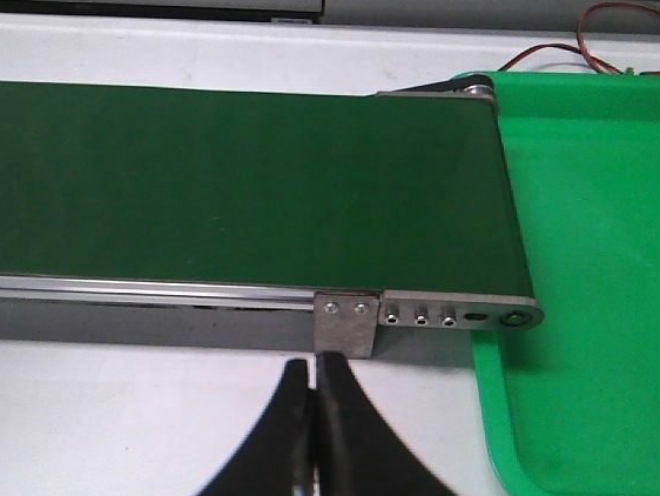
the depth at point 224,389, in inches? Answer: Roughly 12.9 inches.
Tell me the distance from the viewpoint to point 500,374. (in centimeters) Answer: Estimated at 30.8 centimeters.
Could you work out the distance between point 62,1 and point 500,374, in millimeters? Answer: The distance is about 501 millimeters.
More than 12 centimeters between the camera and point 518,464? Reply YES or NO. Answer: YES
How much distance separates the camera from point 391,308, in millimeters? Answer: I'd say 292 millimeters.
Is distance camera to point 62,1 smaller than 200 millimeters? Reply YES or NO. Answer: NO
